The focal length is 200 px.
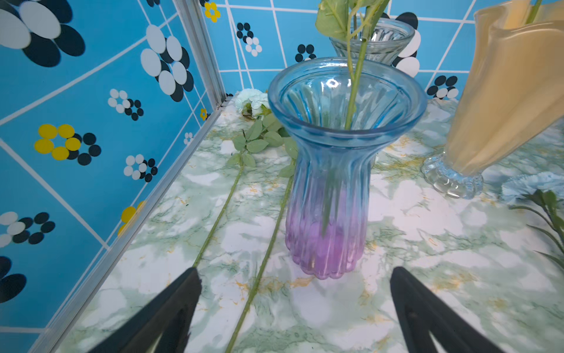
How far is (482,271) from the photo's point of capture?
0.834 ft

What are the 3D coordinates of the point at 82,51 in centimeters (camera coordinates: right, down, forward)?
(-29.2, -14.9, 27.4)

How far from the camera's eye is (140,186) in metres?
0.38

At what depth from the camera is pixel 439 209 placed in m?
0.32

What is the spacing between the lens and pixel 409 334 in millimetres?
81

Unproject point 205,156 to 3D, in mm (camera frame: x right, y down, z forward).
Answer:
(-184, -18, 421)

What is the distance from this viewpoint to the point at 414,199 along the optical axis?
33.0cm

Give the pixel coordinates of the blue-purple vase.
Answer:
[330, 199]

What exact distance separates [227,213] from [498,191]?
0.46 meters

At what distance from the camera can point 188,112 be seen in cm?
49.4

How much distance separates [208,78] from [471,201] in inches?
25.32

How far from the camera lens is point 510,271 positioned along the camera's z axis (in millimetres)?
253

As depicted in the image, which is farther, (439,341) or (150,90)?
(150,90)

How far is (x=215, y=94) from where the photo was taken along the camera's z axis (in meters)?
0.59

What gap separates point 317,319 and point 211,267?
153mm

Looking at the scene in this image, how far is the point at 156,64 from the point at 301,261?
44.1 centimetres

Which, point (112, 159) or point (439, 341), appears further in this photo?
point (112, 159)
